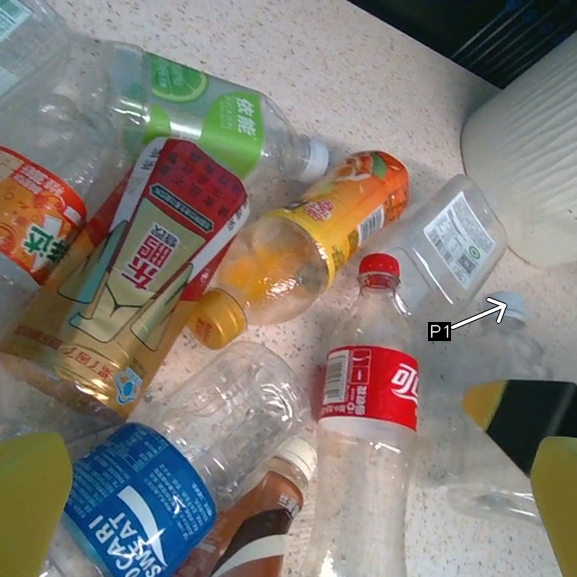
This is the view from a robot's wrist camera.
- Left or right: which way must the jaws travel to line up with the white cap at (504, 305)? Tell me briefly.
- Relative to my fingers, the white cap at (504, 305) is on my right.
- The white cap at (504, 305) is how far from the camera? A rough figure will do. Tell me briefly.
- The white cap at (504, 305) sits 48 cm from the camera.
